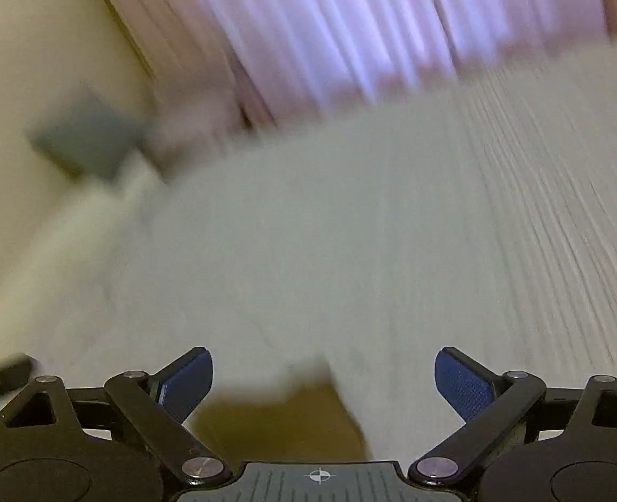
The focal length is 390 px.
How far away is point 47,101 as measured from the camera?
4.117 feet

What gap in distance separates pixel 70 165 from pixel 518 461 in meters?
1.640

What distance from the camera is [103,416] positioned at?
81 millimetres

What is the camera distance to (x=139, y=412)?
0.075 m

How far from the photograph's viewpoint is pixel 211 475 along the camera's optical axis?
0.056 metres

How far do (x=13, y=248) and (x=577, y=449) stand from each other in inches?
55.95

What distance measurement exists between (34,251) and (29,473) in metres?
1.393

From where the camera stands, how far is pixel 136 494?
0.048m

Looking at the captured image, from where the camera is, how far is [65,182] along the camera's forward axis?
1305 mm

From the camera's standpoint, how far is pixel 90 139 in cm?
135.8

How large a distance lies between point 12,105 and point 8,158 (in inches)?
8.61

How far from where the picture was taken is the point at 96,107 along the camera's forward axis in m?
1.422

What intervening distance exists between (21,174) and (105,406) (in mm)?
1448

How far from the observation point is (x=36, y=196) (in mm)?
1172

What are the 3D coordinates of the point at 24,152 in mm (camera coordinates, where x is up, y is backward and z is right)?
(354, -1148, -1017)

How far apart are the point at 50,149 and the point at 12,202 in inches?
10.94

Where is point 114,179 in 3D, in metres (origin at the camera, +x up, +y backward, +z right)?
(0.272, -1.397, -0.740)

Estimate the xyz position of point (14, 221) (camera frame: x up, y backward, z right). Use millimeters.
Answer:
(100, -1074, -980)
